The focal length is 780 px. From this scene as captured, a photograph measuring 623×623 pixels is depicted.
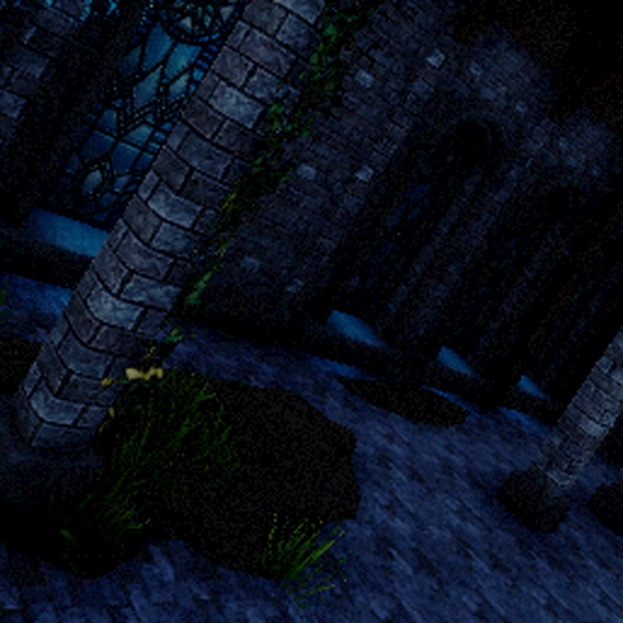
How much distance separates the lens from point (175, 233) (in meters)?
5.19

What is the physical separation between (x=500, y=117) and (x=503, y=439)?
5.99m

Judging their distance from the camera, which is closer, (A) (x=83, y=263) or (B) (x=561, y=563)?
(A) (x=83, y=263)

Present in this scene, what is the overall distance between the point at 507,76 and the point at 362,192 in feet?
10.1

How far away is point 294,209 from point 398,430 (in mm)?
3632

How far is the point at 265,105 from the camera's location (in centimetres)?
500

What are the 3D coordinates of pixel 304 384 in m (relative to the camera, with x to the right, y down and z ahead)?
(-0.08, 0.93, 11.26)

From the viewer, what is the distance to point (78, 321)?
5384mm

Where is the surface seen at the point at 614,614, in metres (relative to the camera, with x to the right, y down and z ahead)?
(3.80, 3.66, 10.25)

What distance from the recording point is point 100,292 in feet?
17.4

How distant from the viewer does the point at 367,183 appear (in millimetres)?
11167

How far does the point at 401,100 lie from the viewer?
10.7m

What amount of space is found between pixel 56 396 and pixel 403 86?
7.08 meters

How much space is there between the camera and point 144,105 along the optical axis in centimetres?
913

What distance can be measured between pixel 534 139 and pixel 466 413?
5.24m

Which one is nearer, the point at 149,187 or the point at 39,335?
the point at 149,187

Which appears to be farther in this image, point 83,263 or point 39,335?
point 83,263

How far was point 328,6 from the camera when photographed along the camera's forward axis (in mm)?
4709

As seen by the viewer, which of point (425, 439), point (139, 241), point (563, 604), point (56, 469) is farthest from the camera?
point (425, 439)

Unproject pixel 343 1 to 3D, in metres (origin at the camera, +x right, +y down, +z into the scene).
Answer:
(0.21, -2.07, 4.87)

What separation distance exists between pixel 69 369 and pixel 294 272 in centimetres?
626

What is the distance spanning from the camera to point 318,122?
33.4ft

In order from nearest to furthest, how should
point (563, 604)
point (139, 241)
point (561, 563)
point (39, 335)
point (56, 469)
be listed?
point (139, 241) → point (56, 469) → point (39, 335) → point (563, 604) → point (561, 563)
